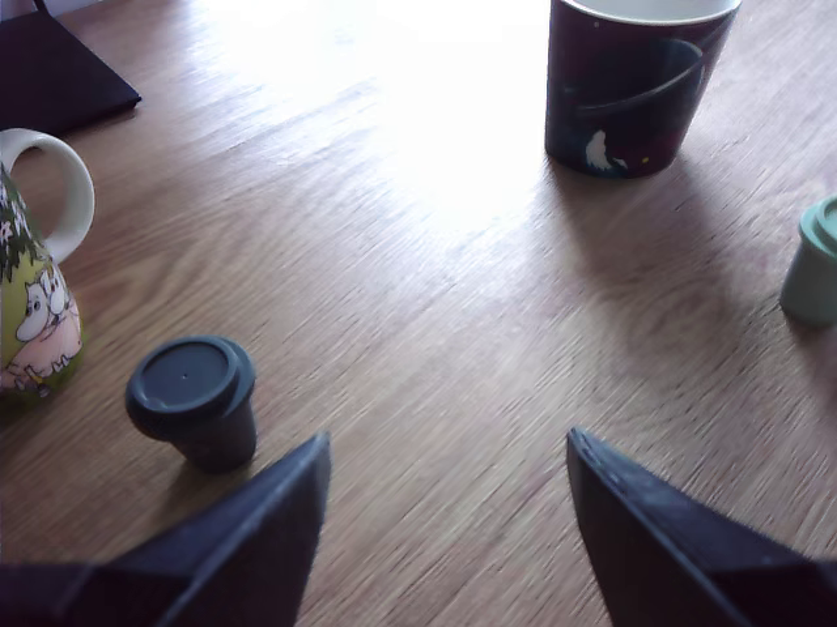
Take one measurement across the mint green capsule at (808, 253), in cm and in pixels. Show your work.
Actual span ≈ 4.6 cm
Edge pixels: (808, 208), (808, 324)
Span in the image = 324 - 208 = 116 px
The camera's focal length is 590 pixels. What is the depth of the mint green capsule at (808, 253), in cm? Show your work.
Distance from the camera = focal length × actual span / span in the image = 590 × 4.6 / 116 = 23.4 cm
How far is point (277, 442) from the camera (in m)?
0.205
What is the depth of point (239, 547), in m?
0.087
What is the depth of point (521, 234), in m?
0.274
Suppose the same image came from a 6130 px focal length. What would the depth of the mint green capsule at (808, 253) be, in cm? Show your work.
Distance from the camera = focal length × actual span / span in the image = 6130 × 4.6 / 116 = 243.1 cm
